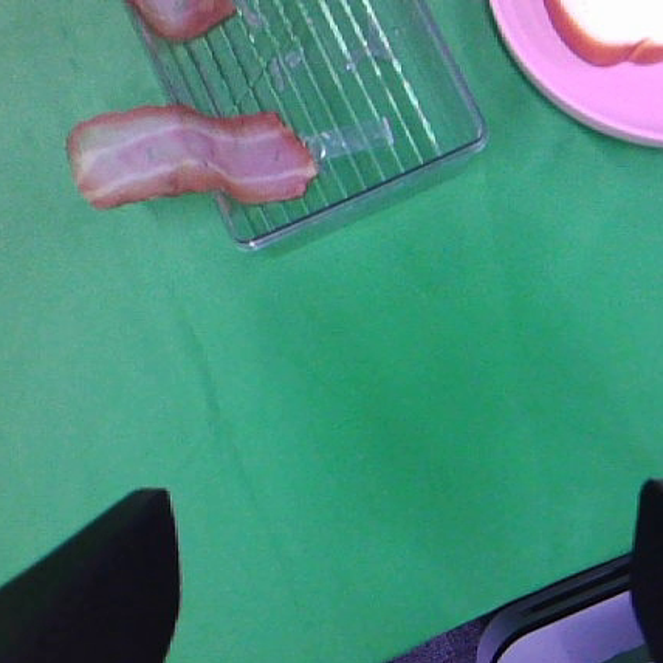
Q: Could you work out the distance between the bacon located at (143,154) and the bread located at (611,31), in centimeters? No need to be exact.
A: about 24 centimeters
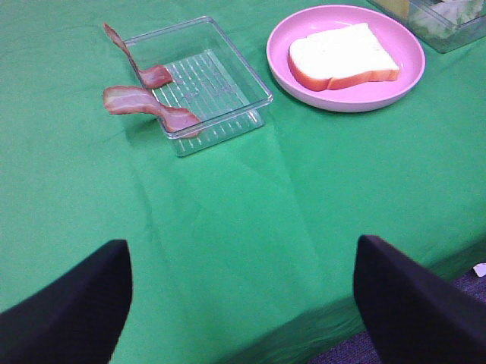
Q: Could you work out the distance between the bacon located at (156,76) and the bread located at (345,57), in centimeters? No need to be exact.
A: about 26 centimeters
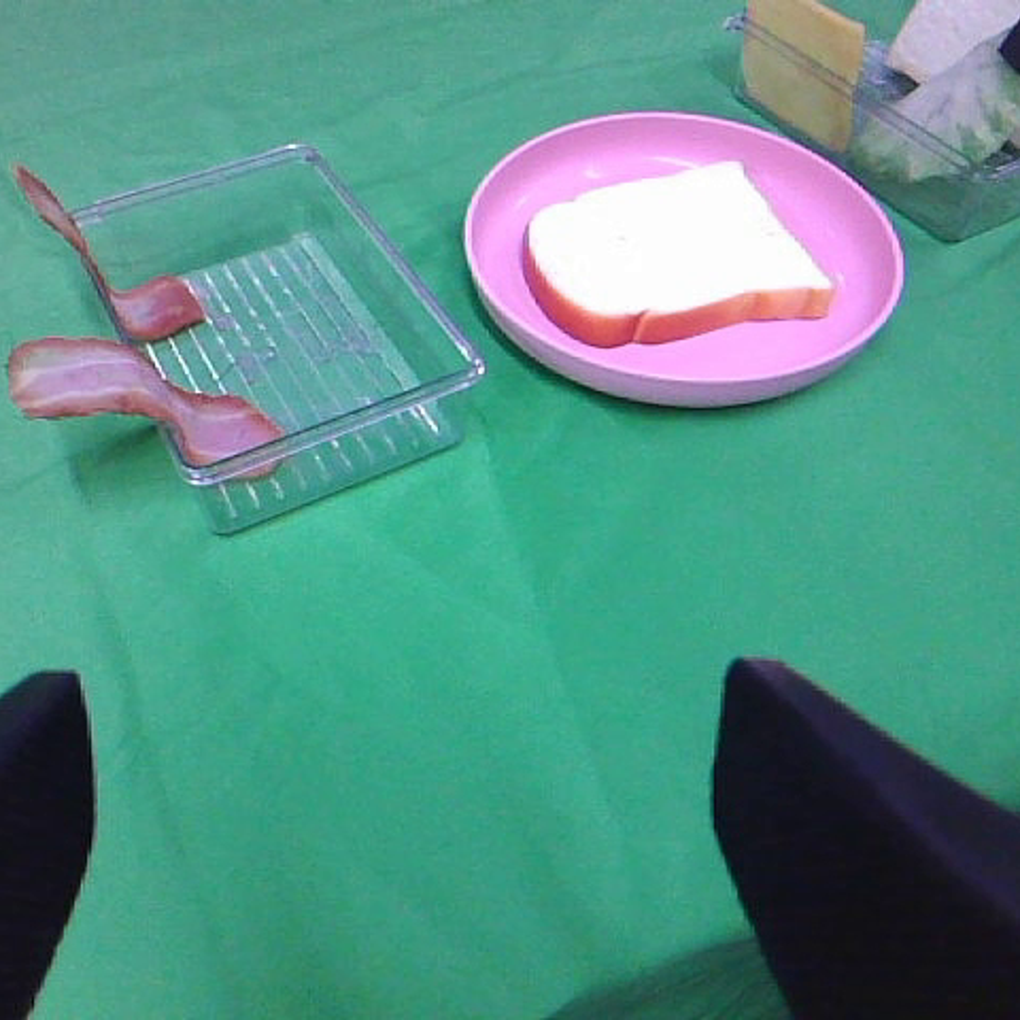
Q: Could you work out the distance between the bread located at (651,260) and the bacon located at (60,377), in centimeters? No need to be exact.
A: about 28 centimeters
